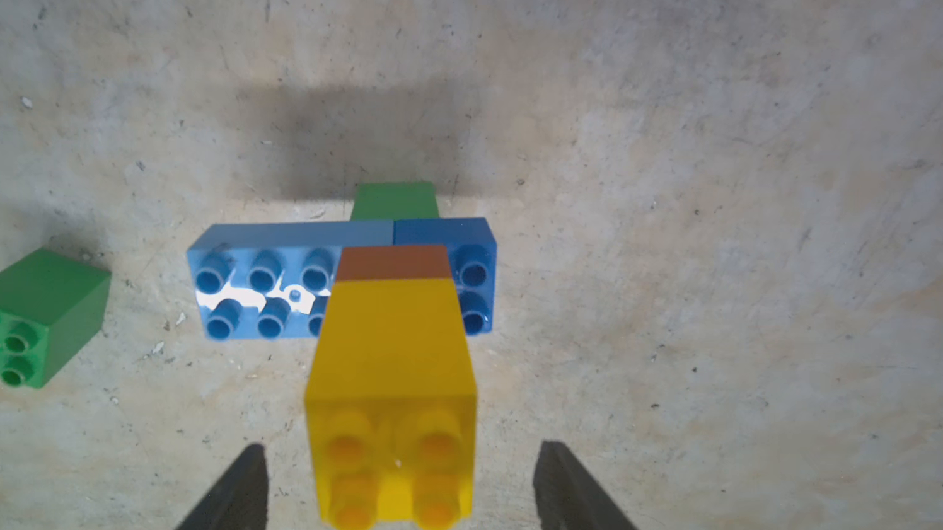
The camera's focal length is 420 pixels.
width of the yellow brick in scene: 3.2 centimetres
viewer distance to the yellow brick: 7.9 centimetres
